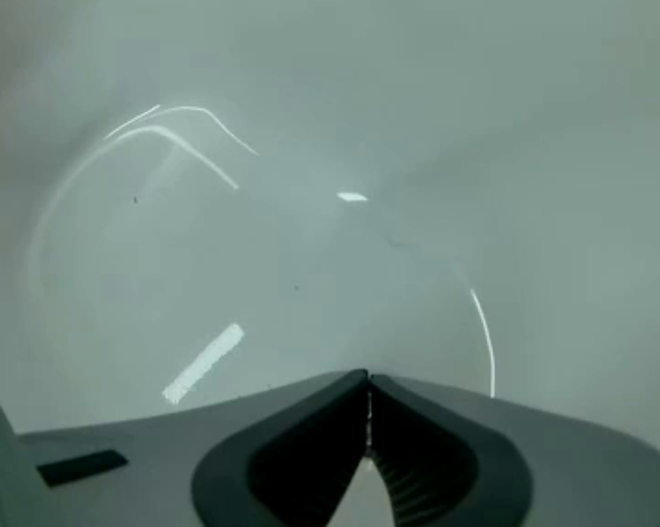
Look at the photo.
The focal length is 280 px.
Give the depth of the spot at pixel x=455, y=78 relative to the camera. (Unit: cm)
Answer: 16.5 centimeters
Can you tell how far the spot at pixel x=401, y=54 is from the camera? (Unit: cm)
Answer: 18.3 centimeters
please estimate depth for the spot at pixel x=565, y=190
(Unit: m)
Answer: 0.138 meters
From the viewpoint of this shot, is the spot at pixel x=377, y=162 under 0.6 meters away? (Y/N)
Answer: Y
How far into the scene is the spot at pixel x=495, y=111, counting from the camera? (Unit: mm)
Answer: 157 millimeters
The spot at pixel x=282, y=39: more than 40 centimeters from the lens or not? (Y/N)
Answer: N
